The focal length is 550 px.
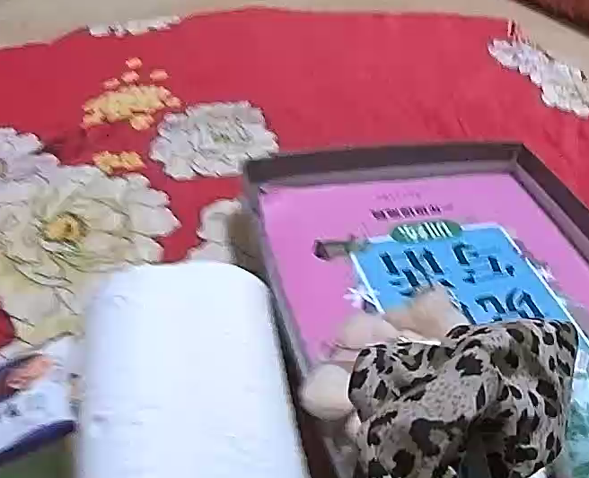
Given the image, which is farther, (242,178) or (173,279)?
(242,178)

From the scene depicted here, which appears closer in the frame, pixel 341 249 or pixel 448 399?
pixel 448 399

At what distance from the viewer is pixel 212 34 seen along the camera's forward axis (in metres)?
0.630

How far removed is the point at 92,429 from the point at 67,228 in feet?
0.773

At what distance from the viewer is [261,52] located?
59.6 cm

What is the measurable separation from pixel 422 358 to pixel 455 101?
1.567 feet

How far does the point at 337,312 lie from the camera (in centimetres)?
30.6

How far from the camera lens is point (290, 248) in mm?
343

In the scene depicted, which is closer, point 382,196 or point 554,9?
point 382,196

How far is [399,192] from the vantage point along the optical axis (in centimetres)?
39.4

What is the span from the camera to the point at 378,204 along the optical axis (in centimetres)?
38.2

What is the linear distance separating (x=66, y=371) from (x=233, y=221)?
176 millimetres

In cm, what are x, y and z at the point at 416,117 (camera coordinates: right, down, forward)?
(11.2, -11.8, 50.8)

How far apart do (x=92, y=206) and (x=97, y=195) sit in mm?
14

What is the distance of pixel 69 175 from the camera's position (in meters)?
0.437

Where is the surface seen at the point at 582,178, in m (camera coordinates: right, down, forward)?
(0.247, -0.059, 0.433)

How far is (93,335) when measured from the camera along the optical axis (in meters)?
0.211

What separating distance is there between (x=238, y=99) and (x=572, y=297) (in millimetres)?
352

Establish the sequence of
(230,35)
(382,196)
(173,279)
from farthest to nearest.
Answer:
(230,35) > (382,196) > (173,279)

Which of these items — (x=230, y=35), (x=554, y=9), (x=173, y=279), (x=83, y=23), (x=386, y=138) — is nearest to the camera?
(x=173, y=279)

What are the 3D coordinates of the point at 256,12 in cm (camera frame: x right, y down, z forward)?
(-6.2, -29.7, 68.4)

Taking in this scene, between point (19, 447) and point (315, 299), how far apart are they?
0.181 metres

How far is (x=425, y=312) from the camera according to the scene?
0.257m
